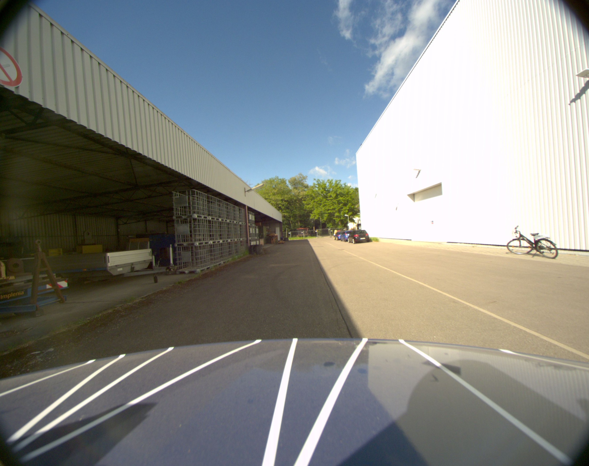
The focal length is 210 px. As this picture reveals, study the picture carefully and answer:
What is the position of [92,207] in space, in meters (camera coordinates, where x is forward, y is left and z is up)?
(15.60, 15.32, 2.09)

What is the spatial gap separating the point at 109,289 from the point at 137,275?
3.11ft

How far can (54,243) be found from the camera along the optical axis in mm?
15489

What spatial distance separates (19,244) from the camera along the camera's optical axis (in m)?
13.2

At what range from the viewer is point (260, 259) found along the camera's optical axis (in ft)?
44.6

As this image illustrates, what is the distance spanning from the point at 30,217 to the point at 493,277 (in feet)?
84.0

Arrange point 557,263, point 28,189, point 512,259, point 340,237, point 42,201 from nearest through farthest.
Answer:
point 557,263
point 512,259
point 28,189
point 42,201
point 340,237

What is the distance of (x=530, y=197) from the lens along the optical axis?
900cm

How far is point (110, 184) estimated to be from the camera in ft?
39.1

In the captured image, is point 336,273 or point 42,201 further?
point 42,201

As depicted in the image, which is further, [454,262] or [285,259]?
[285,259]

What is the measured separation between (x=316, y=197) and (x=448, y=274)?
155 ft

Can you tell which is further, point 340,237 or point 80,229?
point 340,237

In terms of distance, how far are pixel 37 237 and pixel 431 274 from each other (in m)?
24.0

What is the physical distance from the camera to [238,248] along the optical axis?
1423cm

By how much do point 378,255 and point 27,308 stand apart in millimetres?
13580

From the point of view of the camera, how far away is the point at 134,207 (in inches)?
712

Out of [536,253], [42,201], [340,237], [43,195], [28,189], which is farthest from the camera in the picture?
[340,237]

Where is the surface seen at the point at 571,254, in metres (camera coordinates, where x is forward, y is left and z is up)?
(7.81, -10.42, -0.71)

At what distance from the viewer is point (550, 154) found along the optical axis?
8118mm

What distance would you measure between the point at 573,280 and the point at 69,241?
27.5m

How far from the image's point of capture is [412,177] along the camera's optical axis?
18418 millimetres

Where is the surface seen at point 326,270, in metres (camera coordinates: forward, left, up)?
(8.87, -1.33, -1.50)
